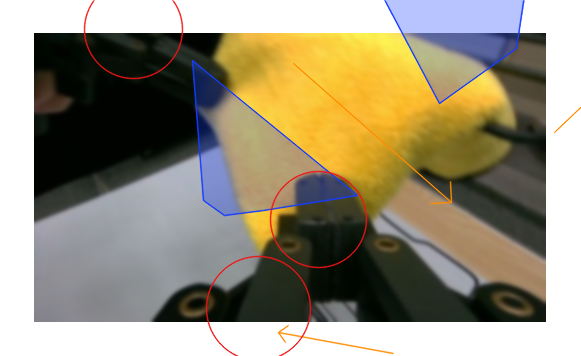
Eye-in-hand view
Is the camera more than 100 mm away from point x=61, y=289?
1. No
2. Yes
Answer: 2
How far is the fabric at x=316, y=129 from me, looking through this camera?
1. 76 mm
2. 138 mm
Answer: 2
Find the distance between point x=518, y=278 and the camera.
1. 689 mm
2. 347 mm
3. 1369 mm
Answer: 2
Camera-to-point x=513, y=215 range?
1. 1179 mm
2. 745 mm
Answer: 1
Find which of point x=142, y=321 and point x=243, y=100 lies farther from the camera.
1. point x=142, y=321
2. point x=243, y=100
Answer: 1
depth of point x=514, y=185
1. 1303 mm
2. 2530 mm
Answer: 1
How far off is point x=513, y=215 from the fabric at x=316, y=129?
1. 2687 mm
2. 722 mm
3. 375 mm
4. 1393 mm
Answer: 4
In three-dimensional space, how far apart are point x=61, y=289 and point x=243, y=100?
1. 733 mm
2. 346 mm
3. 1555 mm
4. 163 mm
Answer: 2
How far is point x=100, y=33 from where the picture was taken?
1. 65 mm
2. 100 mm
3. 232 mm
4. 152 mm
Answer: 4
